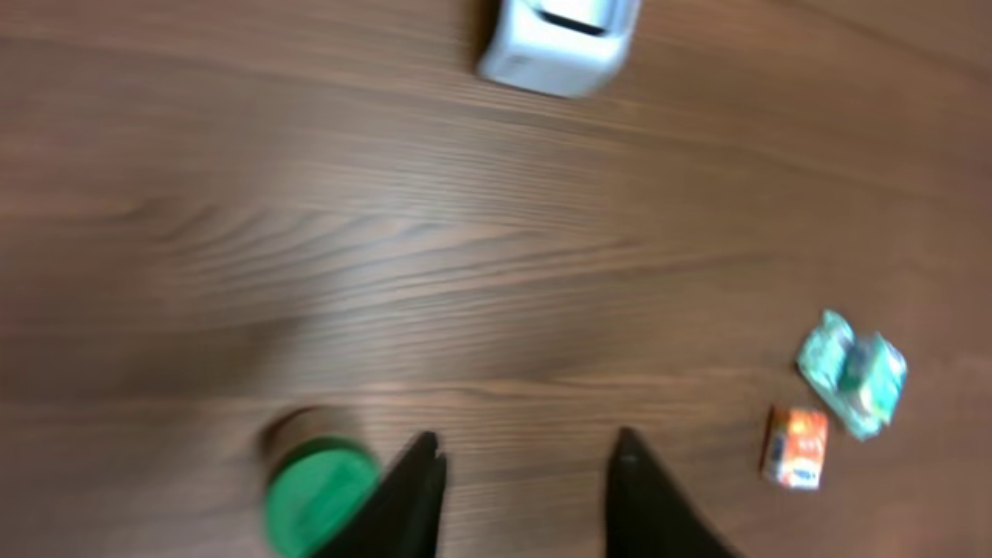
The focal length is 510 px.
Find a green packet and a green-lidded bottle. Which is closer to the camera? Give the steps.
Green packet: pixel (853, 366), depth ≈ 51.2 cm
Green-lidded bottle: pixel (326, 470), depth ≈ 26.6 cm
Depths: 26.6 < 51.2
Closer: green-lidded bottle
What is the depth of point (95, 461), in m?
0.298
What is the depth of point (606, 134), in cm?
42.7
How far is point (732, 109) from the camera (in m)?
0.482
